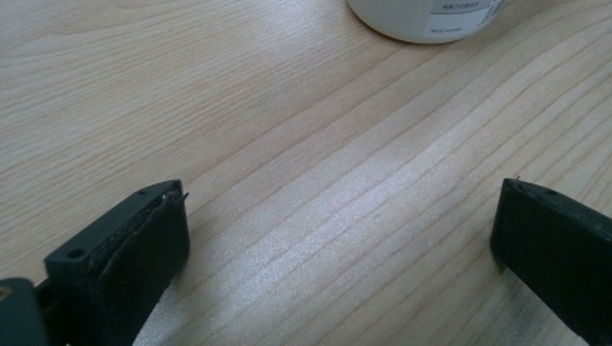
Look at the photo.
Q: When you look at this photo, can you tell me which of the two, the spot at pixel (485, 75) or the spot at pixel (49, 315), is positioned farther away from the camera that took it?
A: The spot at pixel (485, 75)
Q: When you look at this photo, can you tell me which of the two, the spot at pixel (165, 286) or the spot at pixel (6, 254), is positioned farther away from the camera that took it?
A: The spot at pixel (6, 254)
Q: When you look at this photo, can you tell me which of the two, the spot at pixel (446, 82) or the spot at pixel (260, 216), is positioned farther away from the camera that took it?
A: The spot at pixel (446, 82)
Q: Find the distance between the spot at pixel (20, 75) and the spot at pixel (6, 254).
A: About 7.8 centimeters
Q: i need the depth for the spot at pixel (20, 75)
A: About 13.2 centimeters
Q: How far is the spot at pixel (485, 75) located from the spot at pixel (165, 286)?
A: About 14.9 centimeters
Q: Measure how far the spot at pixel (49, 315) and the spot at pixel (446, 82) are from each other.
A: About 14.8 centimeters
